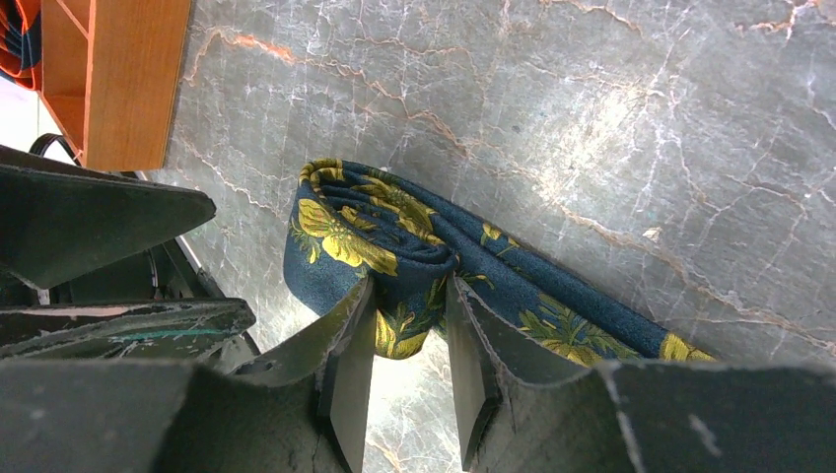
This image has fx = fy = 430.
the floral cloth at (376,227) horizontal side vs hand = left
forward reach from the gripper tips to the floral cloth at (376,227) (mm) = 17
